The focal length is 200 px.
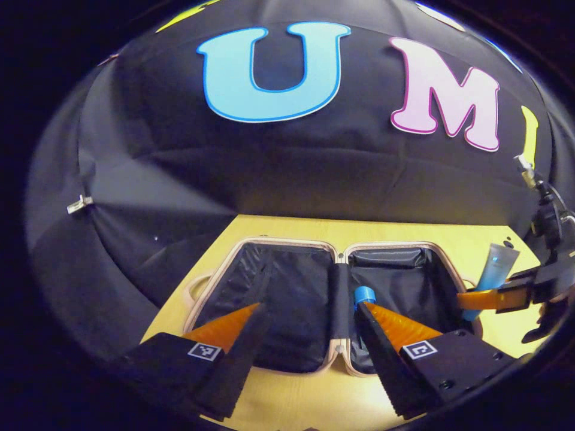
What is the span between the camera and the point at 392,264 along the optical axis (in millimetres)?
369

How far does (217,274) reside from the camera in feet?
1.158

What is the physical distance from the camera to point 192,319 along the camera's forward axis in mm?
245

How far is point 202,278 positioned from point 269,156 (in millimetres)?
353

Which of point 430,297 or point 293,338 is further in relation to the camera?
point 430,297

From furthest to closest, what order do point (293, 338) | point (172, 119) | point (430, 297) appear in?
point (172, 119)
point (430, 297)
point (293, 338)

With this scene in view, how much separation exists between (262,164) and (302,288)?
1.094ft

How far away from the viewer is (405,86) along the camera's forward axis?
24.9 centimetres

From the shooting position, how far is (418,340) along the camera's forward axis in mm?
65

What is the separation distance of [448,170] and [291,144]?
40.4 cm

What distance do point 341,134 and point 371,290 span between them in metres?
0.362

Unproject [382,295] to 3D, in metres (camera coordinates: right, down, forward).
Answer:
(0.179, 0.178, 0.315)

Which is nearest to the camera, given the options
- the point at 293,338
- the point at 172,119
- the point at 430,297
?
the point at 293,338

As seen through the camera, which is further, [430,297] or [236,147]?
[236,147]

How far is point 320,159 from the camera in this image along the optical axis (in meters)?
0.421

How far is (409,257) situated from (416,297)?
0.110m

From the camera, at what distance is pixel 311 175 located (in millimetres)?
466

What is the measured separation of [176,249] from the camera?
60.6 cm

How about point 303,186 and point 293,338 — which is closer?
point 293,338

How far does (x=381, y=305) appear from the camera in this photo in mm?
294

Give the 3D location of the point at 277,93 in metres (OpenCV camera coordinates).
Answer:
(-0.030, -0.269, 0.309)

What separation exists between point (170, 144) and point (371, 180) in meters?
0.552

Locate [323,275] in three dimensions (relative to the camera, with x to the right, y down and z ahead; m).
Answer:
(0.067, 0.131, 0.354)
